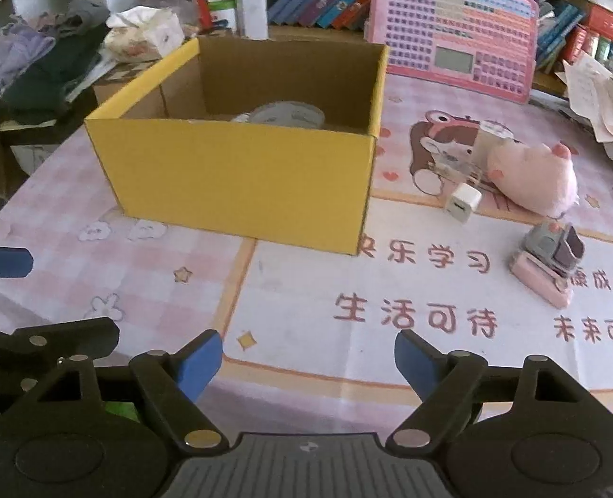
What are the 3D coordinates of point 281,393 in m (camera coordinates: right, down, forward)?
(-0.017, 0.098, 0.227)

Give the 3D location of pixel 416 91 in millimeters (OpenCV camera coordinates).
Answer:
(180, -259, 524)

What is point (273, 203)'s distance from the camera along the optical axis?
10.79 inches

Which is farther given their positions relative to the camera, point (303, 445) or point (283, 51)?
point (283, 51)

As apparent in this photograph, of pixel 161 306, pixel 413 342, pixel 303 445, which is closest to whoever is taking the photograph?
pixel 303 445

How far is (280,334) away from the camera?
10.08 inches

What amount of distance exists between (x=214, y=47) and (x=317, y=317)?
0.348 m

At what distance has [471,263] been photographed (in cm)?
29.8

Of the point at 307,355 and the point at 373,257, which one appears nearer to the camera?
the point at 307,355

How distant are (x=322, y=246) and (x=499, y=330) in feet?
0.545

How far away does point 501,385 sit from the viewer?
0.078 meters

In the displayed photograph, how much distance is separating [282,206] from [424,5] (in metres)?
0.510

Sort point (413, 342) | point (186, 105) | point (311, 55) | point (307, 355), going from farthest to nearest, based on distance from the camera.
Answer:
point (186, 105)
point (311, 55)
point (307, 355)
point (413, 342)

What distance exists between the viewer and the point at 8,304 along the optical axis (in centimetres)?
26.4

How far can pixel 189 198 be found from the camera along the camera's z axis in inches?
11.42

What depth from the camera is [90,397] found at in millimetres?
62

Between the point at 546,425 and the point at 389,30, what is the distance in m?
0.646

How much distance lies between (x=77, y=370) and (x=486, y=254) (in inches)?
12.83

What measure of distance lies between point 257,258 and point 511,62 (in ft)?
1.904

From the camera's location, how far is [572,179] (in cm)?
28.3

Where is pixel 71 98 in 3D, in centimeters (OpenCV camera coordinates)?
(-40.9, -26.3, 47.6)

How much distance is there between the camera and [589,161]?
0.429m

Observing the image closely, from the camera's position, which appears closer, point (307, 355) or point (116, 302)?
point (307, 355)
